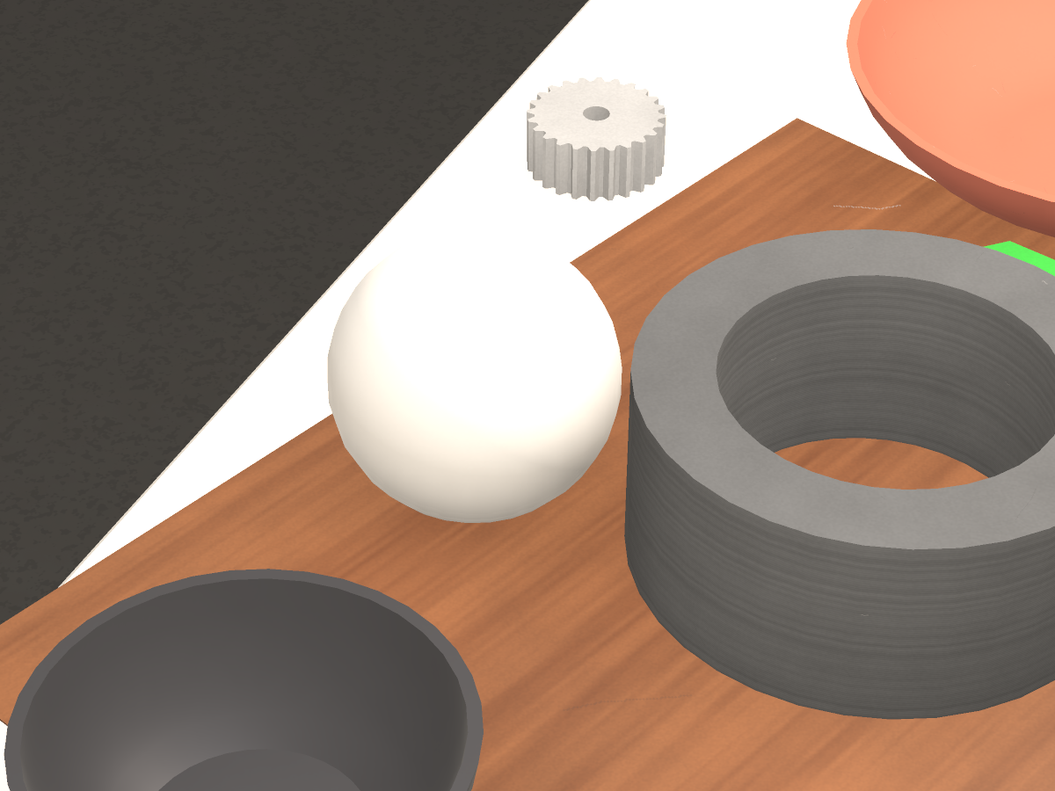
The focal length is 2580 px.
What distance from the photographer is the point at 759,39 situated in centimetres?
76.8

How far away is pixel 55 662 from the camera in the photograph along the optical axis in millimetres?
509

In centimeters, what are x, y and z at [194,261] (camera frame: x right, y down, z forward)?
(-28.7, -11.6, 222.4)

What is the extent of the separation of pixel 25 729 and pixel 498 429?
12.1 cm

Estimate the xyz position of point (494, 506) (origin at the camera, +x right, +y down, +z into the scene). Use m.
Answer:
(-0.007, 0.025, 0.568)

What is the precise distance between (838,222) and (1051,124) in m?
0.077

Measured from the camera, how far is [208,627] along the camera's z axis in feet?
1.742

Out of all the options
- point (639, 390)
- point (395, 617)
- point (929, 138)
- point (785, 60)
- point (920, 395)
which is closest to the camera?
point (395, 617)

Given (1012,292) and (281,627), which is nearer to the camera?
(281,627)

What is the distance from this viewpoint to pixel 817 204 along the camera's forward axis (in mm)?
699

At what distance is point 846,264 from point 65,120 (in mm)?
1891

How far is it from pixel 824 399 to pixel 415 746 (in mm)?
148

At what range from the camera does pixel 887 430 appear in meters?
0.617

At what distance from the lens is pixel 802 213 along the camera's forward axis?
2.281 feet

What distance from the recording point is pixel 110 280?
220.1 centimetres

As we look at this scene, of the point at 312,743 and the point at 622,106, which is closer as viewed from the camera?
the point at 312,743

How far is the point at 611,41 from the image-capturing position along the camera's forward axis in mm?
767
